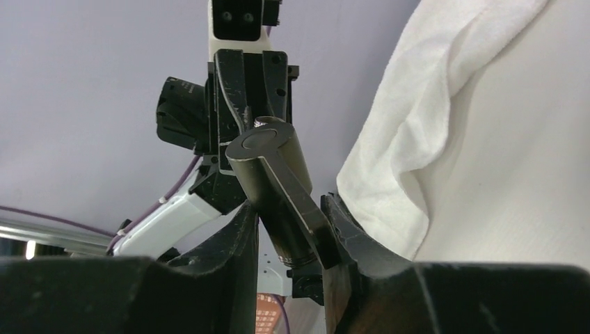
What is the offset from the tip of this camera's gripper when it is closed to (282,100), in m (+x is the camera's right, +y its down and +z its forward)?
(-0.007, -0.069, 0.083)

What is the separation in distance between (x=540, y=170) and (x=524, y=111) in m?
0.076

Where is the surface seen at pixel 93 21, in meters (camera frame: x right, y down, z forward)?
(-0.406, -0.298, 0.605)

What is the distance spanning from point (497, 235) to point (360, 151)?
0.350 m

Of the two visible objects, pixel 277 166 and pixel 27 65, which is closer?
pixel 277 166

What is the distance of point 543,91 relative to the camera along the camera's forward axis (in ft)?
1.076

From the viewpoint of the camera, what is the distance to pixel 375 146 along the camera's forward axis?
1.997 ft

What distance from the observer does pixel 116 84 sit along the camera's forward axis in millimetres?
652

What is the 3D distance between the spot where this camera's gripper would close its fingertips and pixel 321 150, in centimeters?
63.8

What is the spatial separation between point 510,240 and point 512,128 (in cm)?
13.1

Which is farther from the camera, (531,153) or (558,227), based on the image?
(531,153)

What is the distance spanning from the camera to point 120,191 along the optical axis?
2.428ft

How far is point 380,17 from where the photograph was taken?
67.9cm

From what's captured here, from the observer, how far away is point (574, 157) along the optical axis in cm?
28.4

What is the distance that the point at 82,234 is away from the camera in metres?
0.757

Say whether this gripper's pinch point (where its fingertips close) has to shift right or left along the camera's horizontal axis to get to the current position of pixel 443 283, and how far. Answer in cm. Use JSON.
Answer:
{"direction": "right", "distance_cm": 1.8}

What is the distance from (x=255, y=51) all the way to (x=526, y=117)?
312 mm

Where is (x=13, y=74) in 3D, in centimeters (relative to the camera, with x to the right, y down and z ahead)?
(-58.0, -19.5, 61.9)

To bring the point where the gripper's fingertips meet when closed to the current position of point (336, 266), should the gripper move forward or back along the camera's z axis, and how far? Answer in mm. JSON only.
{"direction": "back", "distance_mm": 78}

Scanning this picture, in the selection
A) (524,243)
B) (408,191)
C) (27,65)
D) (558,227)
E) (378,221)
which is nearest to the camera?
(558,227)

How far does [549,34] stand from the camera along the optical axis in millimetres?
339

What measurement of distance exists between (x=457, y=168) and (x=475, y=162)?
30 mm

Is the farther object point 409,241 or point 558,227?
point 409,241

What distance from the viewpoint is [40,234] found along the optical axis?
72.0 cm

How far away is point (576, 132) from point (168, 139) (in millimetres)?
418

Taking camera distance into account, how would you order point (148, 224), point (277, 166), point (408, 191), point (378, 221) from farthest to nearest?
point (378, 221), point (408, 191), point (148, 224), point (277, 166)

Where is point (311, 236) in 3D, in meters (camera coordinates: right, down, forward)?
(0.006, 0.021, 0.094)
